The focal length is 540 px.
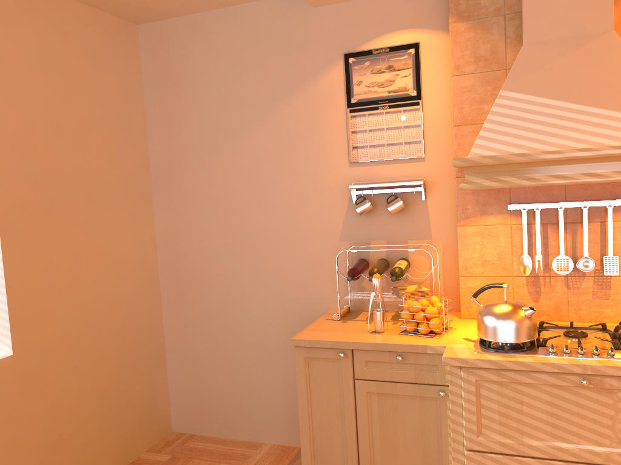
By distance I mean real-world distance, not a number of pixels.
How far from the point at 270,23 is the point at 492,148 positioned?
162cm

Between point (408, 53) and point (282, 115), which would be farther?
point (282, 115)

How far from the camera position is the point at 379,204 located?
9.83ft

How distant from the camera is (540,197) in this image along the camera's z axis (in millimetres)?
2565

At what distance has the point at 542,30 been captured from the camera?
89.4 inches

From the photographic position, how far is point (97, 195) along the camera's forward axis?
306 centimetres

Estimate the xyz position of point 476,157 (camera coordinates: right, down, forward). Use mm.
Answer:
(657, -296, 2123)

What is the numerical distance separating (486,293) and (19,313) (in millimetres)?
2275

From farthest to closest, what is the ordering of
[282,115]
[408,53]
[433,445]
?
1. [282,115]
2. [408,53]
3. [433,445]

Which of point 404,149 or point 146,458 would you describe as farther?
point 146,458

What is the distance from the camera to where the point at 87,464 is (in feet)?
9.63

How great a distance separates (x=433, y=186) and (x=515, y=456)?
1370 millimetres

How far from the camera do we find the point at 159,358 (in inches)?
140

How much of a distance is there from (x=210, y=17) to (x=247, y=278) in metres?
1.60

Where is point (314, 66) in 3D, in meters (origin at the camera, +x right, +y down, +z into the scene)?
(0.02, -0.94, 3.05)

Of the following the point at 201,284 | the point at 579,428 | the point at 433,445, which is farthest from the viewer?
the point at 201,284

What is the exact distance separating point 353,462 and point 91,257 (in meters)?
1.78

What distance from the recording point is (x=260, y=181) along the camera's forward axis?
10.6ft

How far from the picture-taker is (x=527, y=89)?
2.21 metres

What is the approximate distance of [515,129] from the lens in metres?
2.16

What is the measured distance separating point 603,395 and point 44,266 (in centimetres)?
257

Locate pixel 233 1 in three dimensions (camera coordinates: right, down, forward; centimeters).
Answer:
(-45, -134, 312)

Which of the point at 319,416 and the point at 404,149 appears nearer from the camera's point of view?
the point at 319,416
